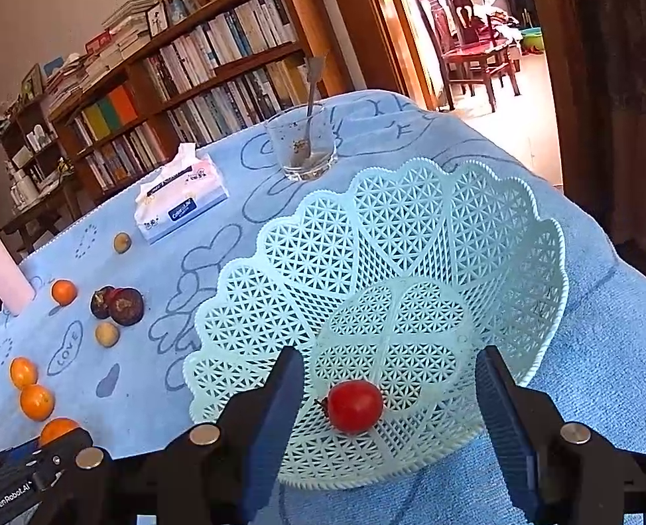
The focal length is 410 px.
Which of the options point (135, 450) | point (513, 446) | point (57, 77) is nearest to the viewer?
point (513, 446)

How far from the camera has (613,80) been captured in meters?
0.730

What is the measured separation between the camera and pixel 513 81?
8.238 feet

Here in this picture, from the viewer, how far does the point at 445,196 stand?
254 millimetres

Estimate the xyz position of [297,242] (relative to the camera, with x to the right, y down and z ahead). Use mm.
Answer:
(-19, -14, 297)

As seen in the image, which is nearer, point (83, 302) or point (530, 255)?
point (530, 255)

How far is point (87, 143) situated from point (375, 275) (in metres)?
2.257

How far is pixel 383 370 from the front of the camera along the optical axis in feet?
0.730

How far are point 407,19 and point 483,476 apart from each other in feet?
8.216

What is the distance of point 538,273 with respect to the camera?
0.178m

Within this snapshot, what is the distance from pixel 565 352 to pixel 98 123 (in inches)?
88.69

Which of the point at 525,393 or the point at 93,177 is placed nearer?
the point at 525,393

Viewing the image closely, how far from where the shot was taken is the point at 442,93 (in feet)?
8.830

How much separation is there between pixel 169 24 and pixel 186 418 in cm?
155.4

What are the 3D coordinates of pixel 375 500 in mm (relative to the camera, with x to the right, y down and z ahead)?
(21, 111, 166)

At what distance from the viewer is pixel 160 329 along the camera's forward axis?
0.353 meters

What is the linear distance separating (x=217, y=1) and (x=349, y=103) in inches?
38.59

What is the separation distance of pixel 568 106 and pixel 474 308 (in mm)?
599

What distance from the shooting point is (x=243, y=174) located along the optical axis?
0.563m

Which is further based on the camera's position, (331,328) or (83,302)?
(83,302)

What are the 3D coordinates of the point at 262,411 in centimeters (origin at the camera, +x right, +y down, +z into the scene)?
(-1.5, 3.4, 8.9)

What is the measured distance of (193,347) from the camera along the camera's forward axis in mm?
315

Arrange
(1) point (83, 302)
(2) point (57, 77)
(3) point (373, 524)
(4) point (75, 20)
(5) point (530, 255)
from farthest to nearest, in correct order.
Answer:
(2) point (57, 77) > (4) point (75, 20) > (1) point (83, 302) > (5) point (530, 255) > (3) point (373, 524)
